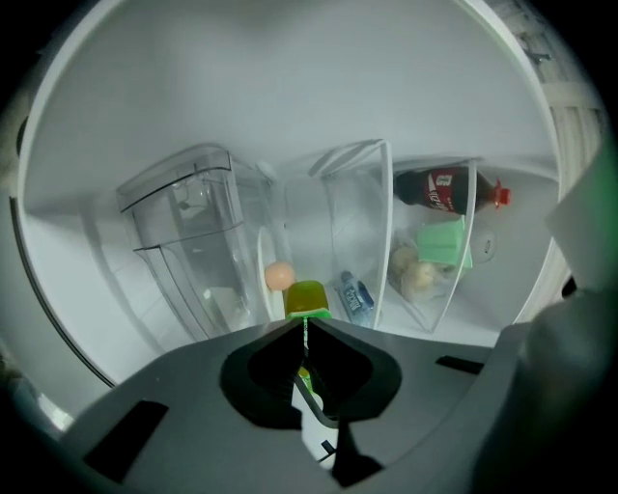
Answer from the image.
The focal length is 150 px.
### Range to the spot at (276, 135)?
The camera is 4.2 inches from the spot at (276, 135).

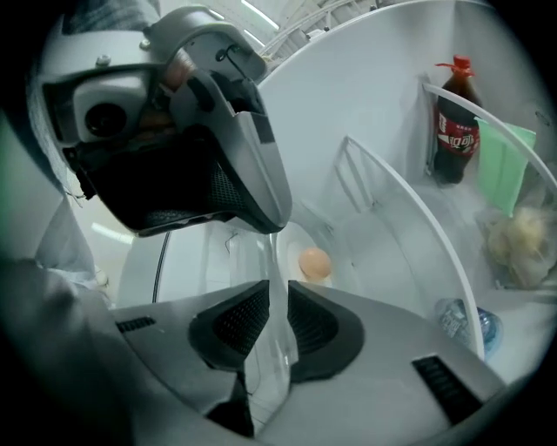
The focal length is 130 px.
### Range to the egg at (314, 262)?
The camera is 6.5 inches from the egg at (314, 262).

